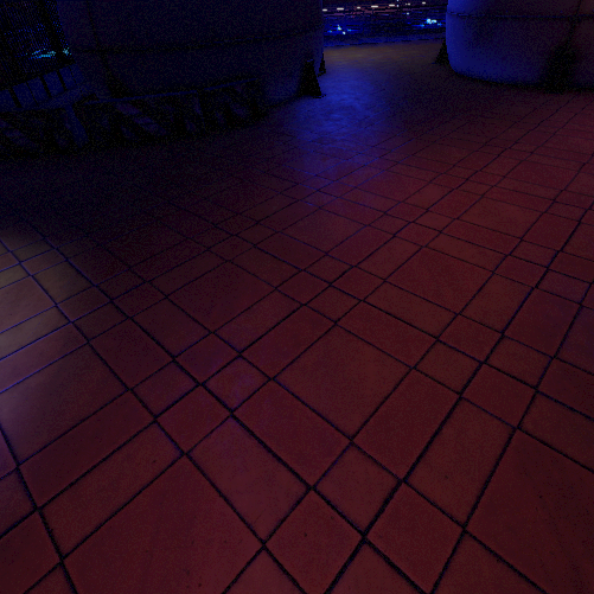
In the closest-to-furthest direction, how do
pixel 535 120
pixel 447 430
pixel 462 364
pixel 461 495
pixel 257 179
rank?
pixel 461 495 < pixel 447 430 < pixel 462 364 < pixel 257 179 < pixel 535 120

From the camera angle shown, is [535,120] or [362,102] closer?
[535,120]

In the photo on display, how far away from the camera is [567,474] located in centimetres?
257

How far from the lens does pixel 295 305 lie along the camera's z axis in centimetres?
411

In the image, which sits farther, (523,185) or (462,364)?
(523,185)

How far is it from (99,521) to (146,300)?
2.28 meters

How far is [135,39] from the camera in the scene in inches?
348

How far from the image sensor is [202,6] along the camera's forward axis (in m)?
8.42

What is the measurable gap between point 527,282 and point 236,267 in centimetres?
335

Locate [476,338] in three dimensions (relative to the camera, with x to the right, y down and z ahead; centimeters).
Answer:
(170, 38, 354)

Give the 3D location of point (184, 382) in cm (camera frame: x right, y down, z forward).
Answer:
(-99, 74, 347)

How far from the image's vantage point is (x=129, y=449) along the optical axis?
3.03 m

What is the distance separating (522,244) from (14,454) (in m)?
5.53

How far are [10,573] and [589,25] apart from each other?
13.9 metres

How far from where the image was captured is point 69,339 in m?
4.01

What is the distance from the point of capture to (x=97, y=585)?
7.89ft

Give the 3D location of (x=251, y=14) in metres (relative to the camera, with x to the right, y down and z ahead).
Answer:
(-1.08, -6.85, 8.84)

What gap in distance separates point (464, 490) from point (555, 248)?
3382 millimetres

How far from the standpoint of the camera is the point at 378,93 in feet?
36.0

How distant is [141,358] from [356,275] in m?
2.42

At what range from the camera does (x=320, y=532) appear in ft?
8.13

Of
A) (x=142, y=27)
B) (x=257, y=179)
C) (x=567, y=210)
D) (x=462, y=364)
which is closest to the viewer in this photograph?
(x=462, y=364)

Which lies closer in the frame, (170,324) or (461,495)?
(461,495)
